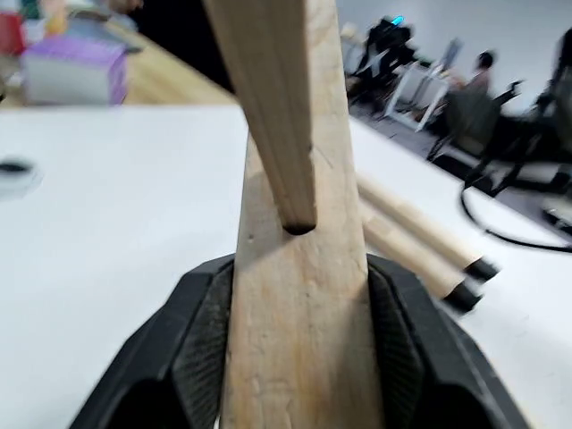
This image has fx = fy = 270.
- I need to know: is pixel x=19, y=198 over 10 cm from the camera?
A) Yes B) No
- A
- What's the range from the camera to pixel x=47, y=30?
A) 61.2 cm B) 42.2 cm
- B
- Give the depth of pixel x=31, y=37 relative to the camera.
A) 18.2 cm B) 39.0 cm
- B
- How far apart, point to point, are pixel x=47, y=30 and pixel x=419, y=266?
A) 34.6 cm B) 65.7 cm
- B
- Farther one, pixel x=419, y=266 or pixel x=215, y=269?
A) pixel x=419, y=266 B) pixel x=215, y=269
- A
- What's the distance to pixel x=255, y=239 from the camera position?
A) 8.5 cm B) 21.9 cm C) 35.1 cm D) 13.7 cm
- A
- How far apart, point to point, are pixel x=19, y=198 and pixel x=31, y=37?
A) 20.2 cm B) 11.7 cm C) 34.8 cm
- C
